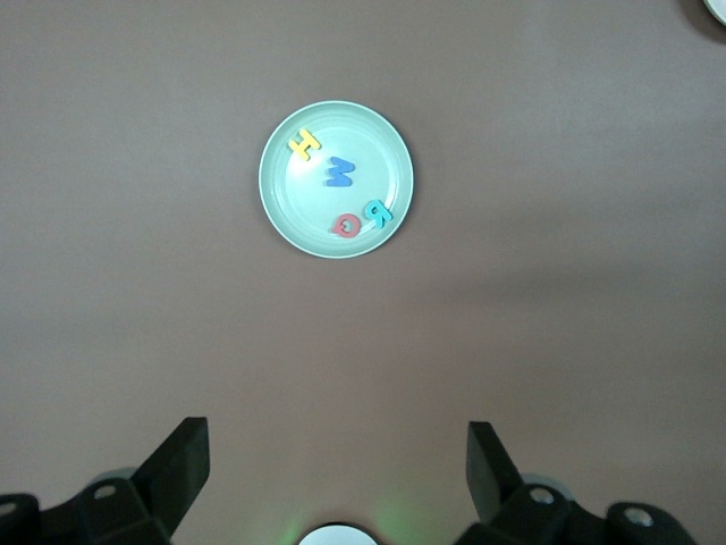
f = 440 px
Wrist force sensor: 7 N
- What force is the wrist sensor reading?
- The wrist force sensor reads 7 N.
- Give the depth of the surface at x=449, y=307 relative to the camera.
- About 63.1 centimetres.
- Is the camera more than 30 centimetres away from the surface at x=50, y=157?
- Yes
- What's the range from the camera to the mint green plate at x=295, y=202?
- Roughly 59.1 centimetres from the viewpoint.
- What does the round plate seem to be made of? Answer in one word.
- Plastic
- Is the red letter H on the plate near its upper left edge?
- The H is yellow, not red.
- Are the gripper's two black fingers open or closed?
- The gripper's fingers are open, with a wide gap between them.
